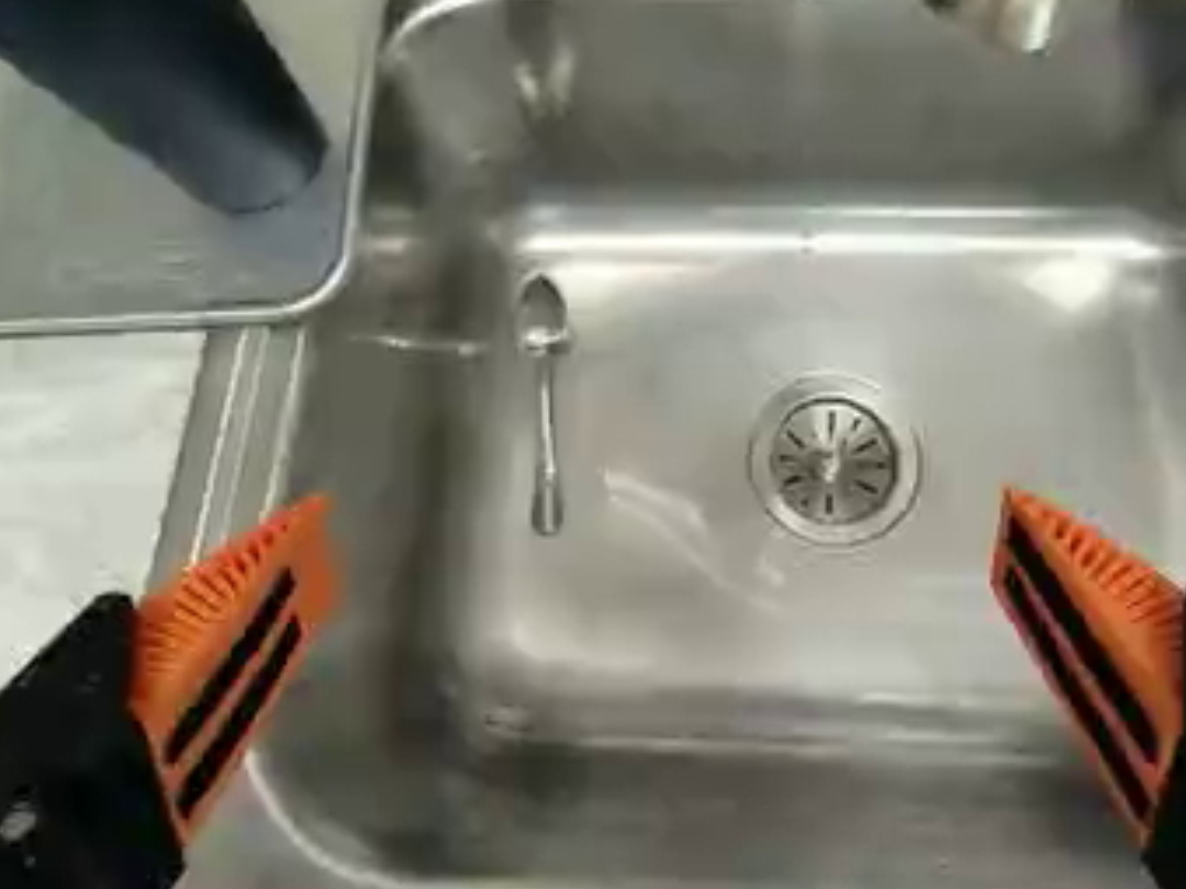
Does the drain appear somewhere other than right of the photo's centre?
No
To slip past the drain without contact, should the gripper travel along the left or right part of the frame?
Left
